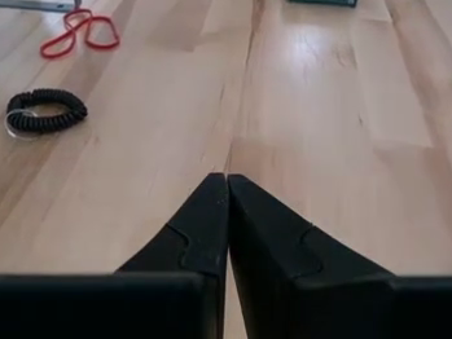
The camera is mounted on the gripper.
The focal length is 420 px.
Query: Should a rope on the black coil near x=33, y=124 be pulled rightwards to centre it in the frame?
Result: Yes.
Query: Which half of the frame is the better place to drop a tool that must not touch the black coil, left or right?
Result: Right.
